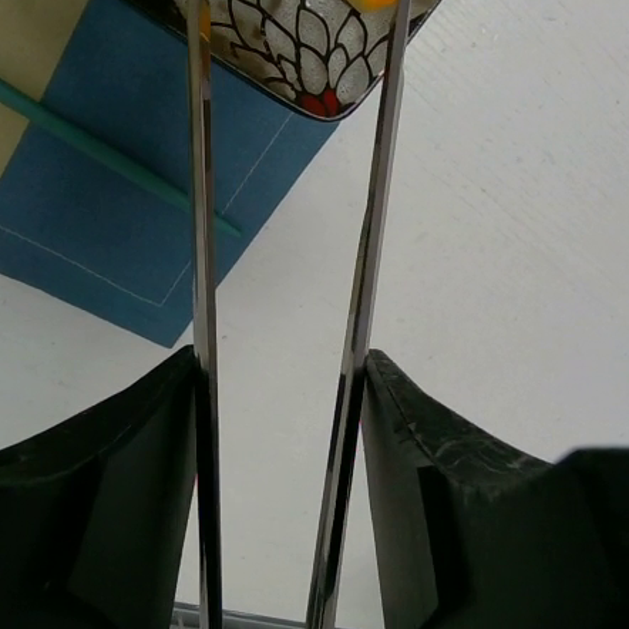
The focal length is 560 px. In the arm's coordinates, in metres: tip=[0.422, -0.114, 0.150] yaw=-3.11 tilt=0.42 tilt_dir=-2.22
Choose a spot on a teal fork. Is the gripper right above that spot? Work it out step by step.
Teal fork: at (41, 118)
Where the gripper would land: (216, 186)
Offset right in the picture: about -0.067 m
Offset up in the picture: about 0.036 m
Picture right, in the arm's axes = (cos(yaw), sin(yaw)) = (cos(-3.11), sin(-3.11)) = (-1.000, -0.032)
Picture up, in the arm's axes = (-sin(yaw), cos(yaw)) = (0.032, -1.000)
Move = offset right * picture right + offset up * picture up = -0.067 * (-1.000, -0.032) + 0.036 * (0.032, -1.000) = (0.068, -0.034) m
New position = tip + move = (0.422, -0.114) + (0.068, -0.034) = (0.490, -0.148) m
Distance to move = sqrt(0.068^2 + (-0.034)^2) = 0.076 m
Lined up (within 0.02 m)? 0.076 >= 0.02, so no
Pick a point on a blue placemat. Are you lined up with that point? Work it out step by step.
Blue placemat: at (101, 222)
Where the gripper would land: (216, 186)
Offset right in the picture: about -0.053 m
Offset up in the picture: about -0.013 m
Picture right, in the arm's axes = (cos(yaw), sin(yaw)) = (cos(-3.11), sin(-3.11)) = (-1.000, -0.032)
Picture up, in the arm's axes = (-sin(yaw), cos(yaw)) = (0.032, -1.000)
Move = offset right * picture right + offset up * picture up = -0.053 * (-1.000, -0.032) + (-0.013) * (0.032, -1.000) = (0.053, 0.015) m
New position = tip + move = (0.422, -0.114) + (0.053, 0.015) = (0.475, -0.099) m
Distance to move = sqrt(0.053^2 + 0.015^2) = 0.055 m
Lined up (within 0.02 m)? 0.055 >= 0.02, so no
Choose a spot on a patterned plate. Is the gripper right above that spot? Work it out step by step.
Patterned plate: at (278, 43)
Where the gripper would land: (216, 186)
Offset right in the picture: about 0.026 m
Offset up in the picture: about 0.062 m
Picture right, in the arm's axes = (cos(yaw), sin(yaw)) = (cos(-3.11), sin(-3.11)) = (-1.000, -0.032)
Picture up, in the arm's axes = (-sin(yaw), cos(yaw)) = (0.032, -1.000)
Move = offset right * picture right + offset up * picture up = 0.026 * (-1.000, -0.032) + 0.062 * (0.032, -1.000) = (-0.024, -0.063) m
New position = tip + move = (0.422, -0.114) + (-0.024, -0.063) = (0.398, -0.177) m
Distance to move = sqrt((-0.024)^2 + (-0.063)^2) = 0.067 m
Lined up (within 0.02 m)? 0.067 >= 0.02, so no
